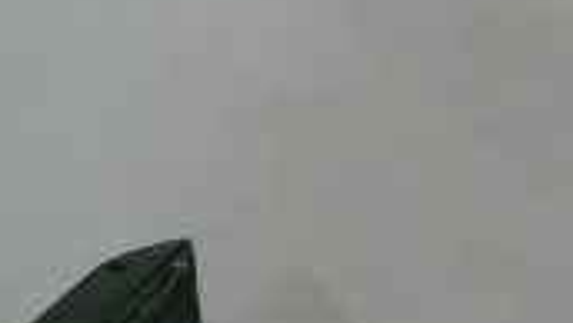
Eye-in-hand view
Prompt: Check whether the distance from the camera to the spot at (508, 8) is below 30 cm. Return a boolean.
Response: True

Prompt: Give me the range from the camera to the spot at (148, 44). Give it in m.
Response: I'd estimate 0.151 m.

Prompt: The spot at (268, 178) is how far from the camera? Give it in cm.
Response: It's about 13.0 cm away.

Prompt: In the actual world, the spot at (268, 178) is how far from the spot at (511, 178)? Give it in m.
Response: About 0.042 m apart.

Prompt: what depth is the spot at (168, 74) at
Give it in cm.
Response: Close to 14.6 cm.

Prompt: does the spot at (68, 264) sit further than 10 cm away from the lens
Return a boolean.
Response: True

